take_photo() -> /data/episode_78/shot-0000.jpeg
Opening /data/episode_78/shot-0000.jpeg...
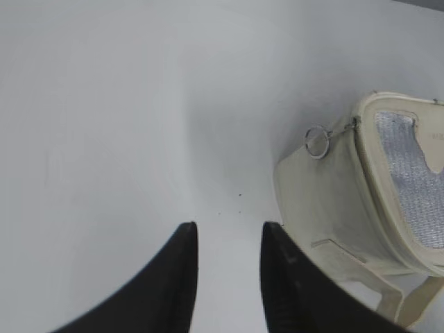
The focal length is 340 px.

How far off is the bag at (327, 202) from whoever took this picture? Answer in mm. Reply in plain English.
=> Looking through the camera, the bag at (327, 202) is about 275 mm away.
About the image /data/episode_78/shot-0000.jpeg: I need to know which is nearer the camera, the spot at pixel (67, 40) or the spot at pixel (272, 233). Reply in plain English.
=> Of the spot at pixel (67, 40) and the spot at pixel (272, 233), the shallower in depth is the spot at pixel (272, 233).
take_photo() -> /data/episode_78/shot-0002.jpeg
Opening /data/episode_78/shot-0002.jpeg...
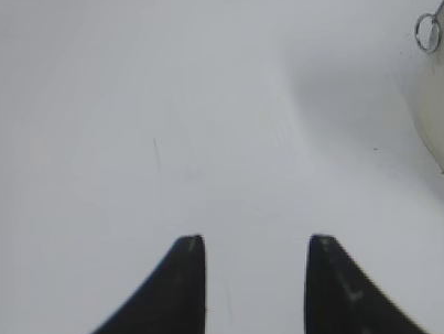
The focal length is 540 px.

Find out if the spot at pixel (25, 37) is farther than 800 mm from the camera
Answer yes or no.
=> no
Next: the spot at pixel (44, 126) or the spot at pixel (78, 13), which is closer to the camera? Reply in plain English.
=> Between the spot at pixel (44, 126) and the spot at pixel (78, 13), the one more in the foreground is the spot at pixel (44, 126).
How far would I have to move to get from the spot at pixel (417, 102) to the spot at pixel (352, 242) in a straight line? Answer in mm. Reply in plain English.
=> The real-world distance between the spot at pixel (417, 102) and the spot at pixel (352, 242) is approximately 148 mm.
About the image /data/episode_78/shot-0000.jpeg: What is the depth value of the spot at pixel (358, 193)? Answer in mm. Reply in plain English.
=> The scene depth at the spot at pixel (358, 193) is 243 mm.
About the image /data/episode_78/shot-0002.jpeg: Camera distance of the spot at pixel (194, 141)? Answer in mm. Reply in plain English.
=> The range from the camera to the spot at pixel (194, 141) is 481 mm.
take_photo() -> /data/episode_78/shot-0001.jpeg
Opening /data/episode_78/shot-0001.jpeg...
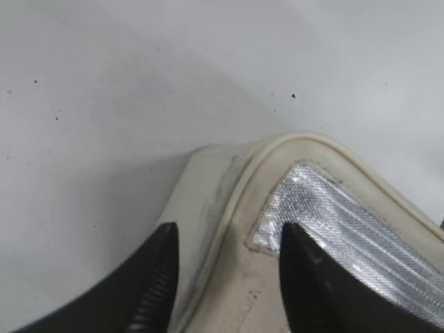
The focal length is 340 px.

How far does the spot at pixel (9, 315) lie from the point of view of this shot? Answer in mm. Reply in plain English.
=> Along the camera's viewing axis, the spot at pixel (9, 315) is 253 mm out.
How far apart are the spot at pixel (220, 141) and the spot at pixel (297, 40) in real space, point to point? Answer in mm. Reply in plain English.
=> The estimated distance from the spot at pixel (297, 40) to the spot at pixel (220, 141) is 112 mm.
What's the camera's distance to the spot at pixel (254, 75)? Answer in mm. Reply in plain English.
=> In this image, the depth of the spot at pixel (254, 75) is roughly 291 mm.
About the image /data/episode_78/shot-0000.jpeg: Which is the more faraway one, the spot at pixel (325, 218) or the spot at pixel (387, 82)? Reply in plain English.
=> When the spot at pixel (325, 218) and the spot at pixel (387, 82) are compared by camera distance, the farther is the spot at pixel (387, 82).
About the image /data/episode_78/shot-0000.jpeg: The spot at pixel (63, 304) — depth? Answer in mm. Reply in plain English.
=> As far as I can tell, the spot at pixel (63, 304) is 280 mm from the camera.
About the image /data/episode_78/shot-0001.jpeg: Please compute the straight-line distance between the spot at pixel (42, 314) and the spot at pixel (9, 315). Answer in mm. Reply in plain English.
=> The actual distance between the spot at pixel (42, 314) and the spot at pixel (9, 315) is close to 23 mm.
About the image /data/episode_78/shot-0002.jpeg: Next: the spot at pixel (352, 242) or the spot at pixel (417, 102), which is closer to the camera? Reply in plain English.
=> Of the spot at pixel (352, 242) and the spot at pixel (417, 102), the camera is closer to the spot at pixel (352, 242).
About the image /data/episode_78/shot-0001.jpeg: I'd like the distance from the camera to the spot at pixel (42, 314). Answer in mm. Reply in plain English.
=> The range from the camera to the spot at pixel (42, 314) is 258 mm.
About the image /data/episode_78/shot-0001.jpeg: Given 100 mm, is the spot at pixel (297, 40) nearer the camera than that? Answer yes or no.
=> no
